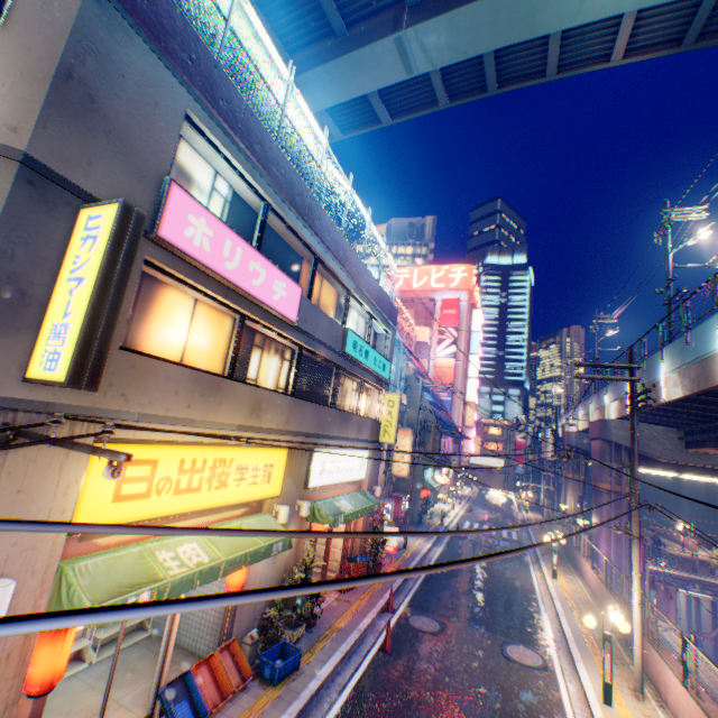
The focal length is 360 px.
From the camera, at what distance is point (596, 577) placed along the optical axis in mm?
16891

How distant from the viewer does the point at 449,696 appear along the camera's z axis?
9.19 metres

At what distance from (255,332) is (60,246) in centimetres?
503

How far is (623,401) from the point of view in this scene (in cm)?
2211

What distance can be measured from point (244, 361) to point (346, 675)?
8.63 m

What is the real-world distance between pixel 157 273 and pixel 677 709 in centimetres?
1591

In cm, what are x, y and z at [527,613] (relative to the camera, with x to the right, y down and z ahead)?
(695, 1046, 1478)

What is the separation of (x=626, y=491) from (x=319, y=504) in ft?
70.3

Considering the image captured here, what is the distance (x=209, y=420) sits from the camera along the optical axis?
7.50 meters

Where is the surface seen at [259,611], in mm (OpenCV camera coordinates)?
(-2744, 6992, 9922)

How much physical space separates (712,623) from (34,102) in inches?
1664

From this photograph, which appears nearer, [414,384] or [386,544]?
[386,544]

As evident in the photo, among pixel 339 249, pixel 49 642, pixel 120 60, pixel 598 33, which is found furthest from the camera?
pixel 598 33

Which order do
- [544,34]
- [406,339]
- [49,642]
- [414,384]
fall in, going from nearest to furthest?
[49,642] → [544,34] → [414,384] → [406,339]

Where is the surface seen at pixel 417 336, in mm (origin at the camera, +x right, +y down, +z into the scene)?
(8342, -3257, 50844)

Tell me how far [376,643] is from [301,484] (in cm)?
533

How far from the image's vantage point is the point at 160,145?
618cm

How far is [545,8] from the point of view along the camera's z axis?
45.9 feet

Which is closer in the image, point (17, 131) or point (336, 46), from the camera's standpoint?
point (17, 131)

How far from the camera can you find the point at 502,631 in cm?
1297

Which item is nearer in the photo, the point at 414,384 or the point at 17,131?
the point at 17,131

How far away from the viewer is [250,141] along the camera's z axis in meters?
8.20

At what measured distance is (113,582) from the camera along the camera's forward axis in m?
5.49
